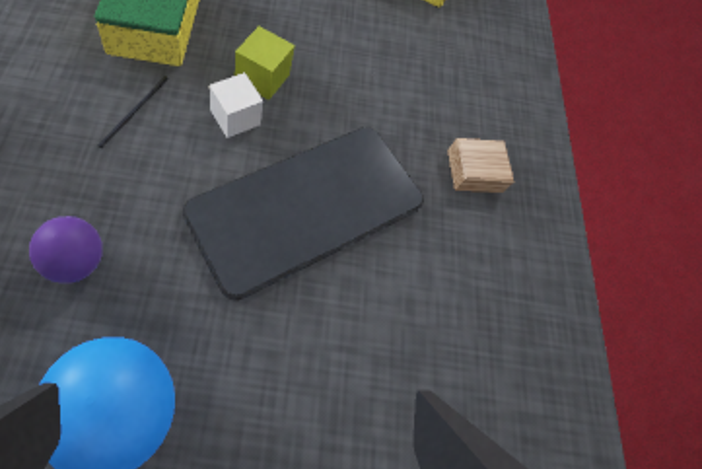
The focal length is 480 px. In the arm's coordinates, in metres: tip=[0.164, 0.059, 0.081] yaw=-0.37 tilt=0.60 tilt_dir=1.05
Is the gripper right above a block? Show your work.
Block: pixel (236, 104)
Spot straight below the gripper: (229, 432)
Error right in the image ~ -0.009 m
Error up in the image ~ 0.210 m
Image right, in the arm's axes = (cos(yaw), sin(yaw)) = (cos(-0.37), sin(-0.37)) = (0.932, -0.362)
Image up, in the arm's axes = (-sin(yaw), cos(yaw)) = (0.362, 0.932)
Move = error right * image right + error up * image up = -0.009 * (0.932, -0.362) + 0.210 * (0.362, 0.932) = (0.068, 0.199) m
New position = tip + move = (0.164, 0.059) + (0.068, 0.199) = (0.232, 0.258) m
Length of the move = sqrt(0.068**2 + 0.199**2) = 0.210 m
Lined up (within 0.02 m)? 0.210 >= 0.02, so no
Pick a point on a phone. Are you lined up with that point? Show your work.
Phone: pixel (300, 211)
Spot straight below the gripper: (229, 432)
Error right in the image ~ 0.039 m
Error up in the image ~ 0.140 m
Image right, in the arm's axes = (cos(yaw), sin(yaw)) = (cos(-0.37), sin(-0.37)) = (0.932, -0.362)
Image up, in the arm's axes = (-sin(yaw), cos(yaw)) = (0.362, 0.932)
Move = error right * image right + error up * image up = 0.039 * (0.932, -0.362) + 0.140 * (0.362, 0.932) = (0.087, 0.116) m
New position = tip + move = (0.164, 0.059) + (0.087, 0.116) = (0.251, 0.175) m
Length of the move = sqrt(0.087**2 + 0.116**2) = 0.145 m
Lined up (within 0.02 m)? 0.145 >= 0.02, so no
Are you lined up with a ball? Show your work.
Ball: pixel (109, 407)
Spot straight below the gripper: (229, 432)
Error right in the image ~ -0.054 m
Error up in the image ~ 0.008 m
Image right, in the arm's axes = (cos(yaw), sin(yaw)) = (cos(-0.37), sin(-0.37)) = (0.932, -0.362)
Image up, in the arm's axes = (-sin(yaw), cos(yaw)) = (0.362, 0.932)
Move = error right * image right + error up * image up = -0.054 * (0.932, -0.362) + 0.008 * (0.362, 0.932) = (-0.047, 0.027) m
New position = tip + move = (0.164, 0.059) + (-0.047, 0.027) = (0.117, 0.086) m
Length of the move = sqrt((-0.047)**2 + 0.027**2) = 0.054 m
Lined up (within 0.02 m)? 0.054 >= 0.02, so no
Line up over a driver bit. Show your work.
Driver bit: pixel (133, 113)
Spot straight below the gripper: (229, 432)
Error right in the image ~ -0.085 m
Error up in the image ~ 0.213 m
Image right, in the arm's axes = (cos(yaw), sin(yaw)) = (cos(-0.37), sin(-0.37)) = (0.932, -0.362)
Image up, in the arm's axes = (-sin(yaw), cos(yaw)) = (0.362, 0.932)
Move = error right * image right + error up * image up = -0.085 * (0.932, -0.362) + 0.213 * (0.362, 0.932) = (-0.002, 0.229) m
New position = tip + move = (0.164, 0.059) + (-0.002, 0.229) = (0.162, 0.288) m
Length of the move = sqrt((-0.002)**2 + 0.229**2) = 0.229 m
Lined up already (within 0.02 m)? 0.229 >= 0.02, so no
